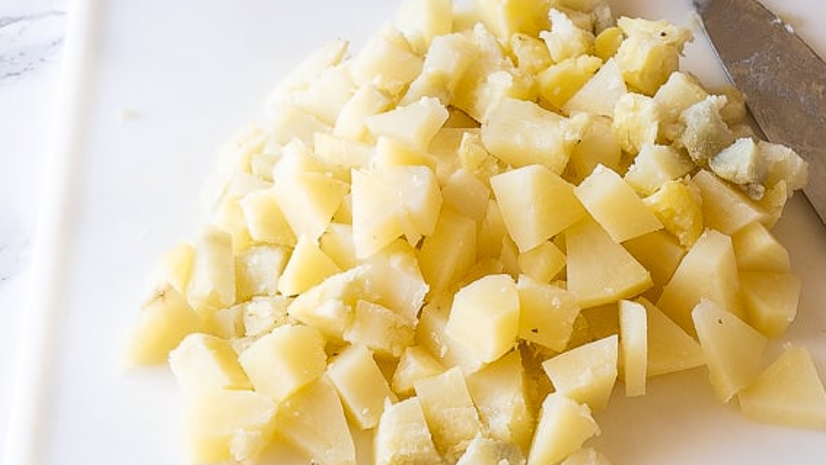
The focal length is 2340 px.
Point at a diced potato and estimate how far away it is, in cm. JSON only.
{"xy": [702, 280], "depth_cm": 83.4}
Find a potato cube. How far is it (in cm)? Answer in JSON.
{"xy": [318, 426], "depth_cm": 80.8}
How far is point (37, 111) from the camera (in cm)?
93.5
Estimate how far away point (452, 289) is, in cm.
83.7
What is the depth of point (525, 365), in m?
0.83
